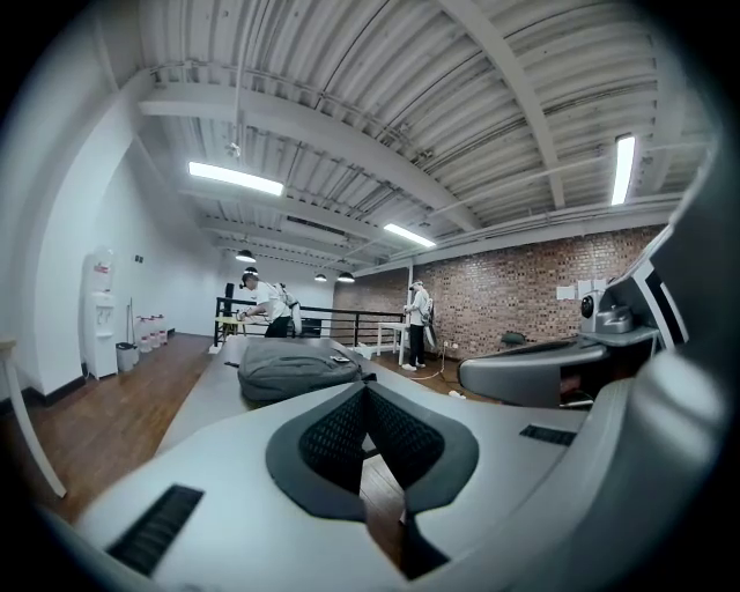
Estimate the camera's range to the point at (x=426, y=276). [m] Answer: The camera's distance to the point at (x=426, y=276) comes out to 4.70 m.
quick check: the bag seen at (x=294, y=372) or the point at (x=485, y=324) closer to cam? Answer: Between the bag seen at (x=294, y=372) and the point at (x=485, y=324), the one more in the foreground is the bag seen at (x=294, y=372).
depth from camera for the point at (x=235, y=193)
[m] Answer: The point at (x=235, y=193) lies at roughly 2.54 m from the camera.
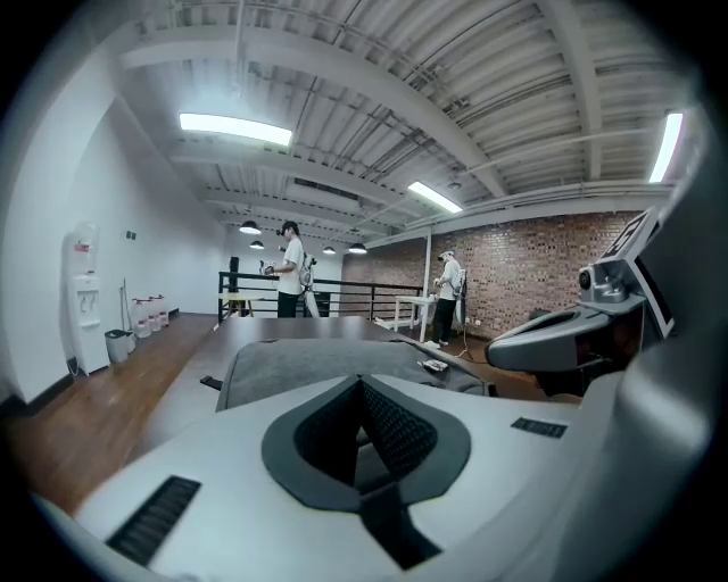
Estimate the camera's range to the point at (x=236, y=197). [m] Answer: The camera's distance to the point at (x=236, y=197) comes out to 3.61 m.
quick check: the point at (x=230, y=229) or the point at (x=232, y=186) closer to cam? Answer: Between the point at (x=230, y=229) and the point at (x=232, y=186), the one more in the foreground is the point at (x=232, y=186).
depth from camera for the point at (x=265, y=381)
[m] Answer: The point at (x=265, y=381) lies at roughly 0.19 m from the camera.
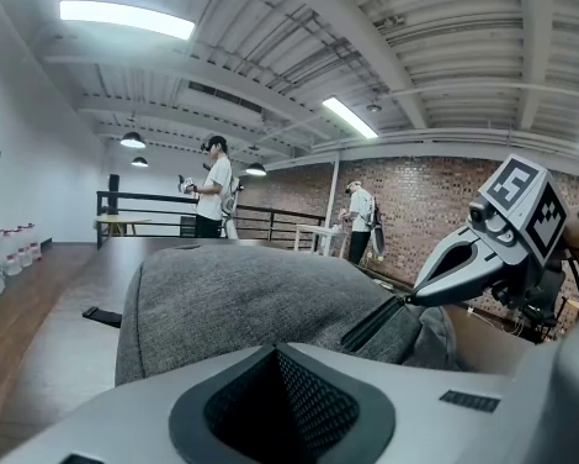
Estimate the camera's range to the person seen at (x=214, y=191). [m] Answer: The camera's distance to the person seen at (x=214, y=191) comes out to 1.73 m.
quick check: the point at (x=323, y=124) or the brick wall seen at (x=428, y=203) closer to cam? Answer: Between the point at (x=323, y=124) and the brick wall seen at (x=428, y=203), the one more in the foreground is the brick wall seen at (x=428, y=203).
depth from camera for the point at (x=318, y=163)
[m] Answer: The point at (x=318, y=163) lies at roughly 5.09 m from the camera.
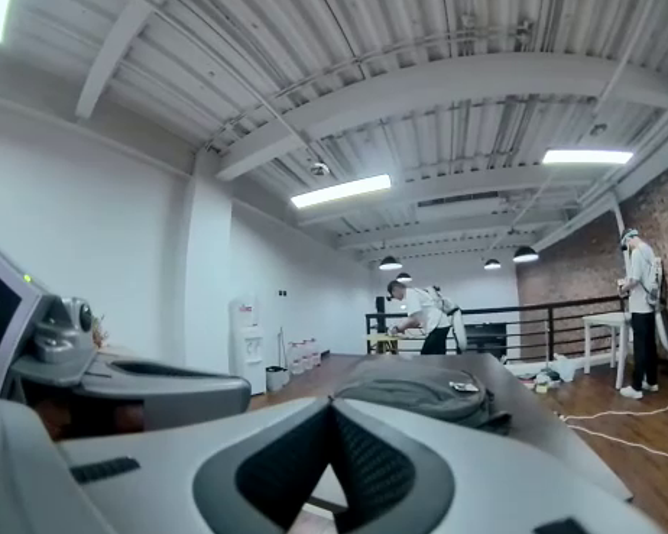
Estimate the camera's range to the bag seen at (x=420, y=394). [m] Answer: The camera's distance to the bag seen at (x=420, y=394) comes out to 0.51 m.
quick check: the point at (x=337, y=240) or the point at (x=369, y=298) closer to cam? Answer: Between the point at (x=337, y=240) and the point at (x=369, y=298), the one more in the foreground is the point at (x=337, y=240).
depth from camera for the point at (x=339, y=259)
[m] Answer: The point at (x=339, y=259) lies at roughly 5.83 m from the camera.
